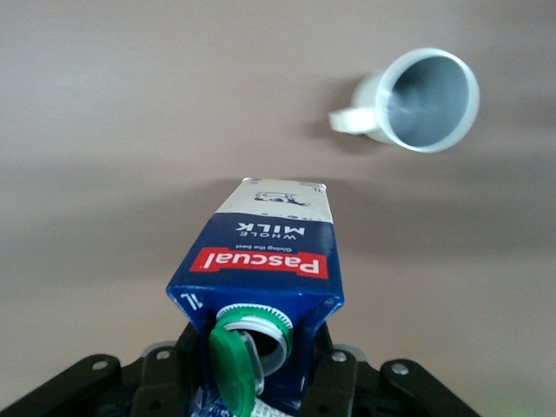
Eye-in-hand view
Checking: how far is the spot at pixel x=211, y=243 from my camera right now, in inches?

6.1 in

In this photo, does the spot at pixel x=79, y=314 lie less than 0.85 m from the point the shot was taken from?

yes

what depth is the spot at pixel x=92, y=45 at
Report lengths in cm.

34.0 cm

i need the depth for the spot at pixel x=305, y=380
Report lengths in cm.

13.3 cm

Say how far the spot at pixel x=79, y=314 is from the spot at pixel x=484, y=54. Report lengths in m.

0.562 m

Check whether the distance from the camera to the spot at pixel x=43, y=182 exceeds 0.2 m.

yes

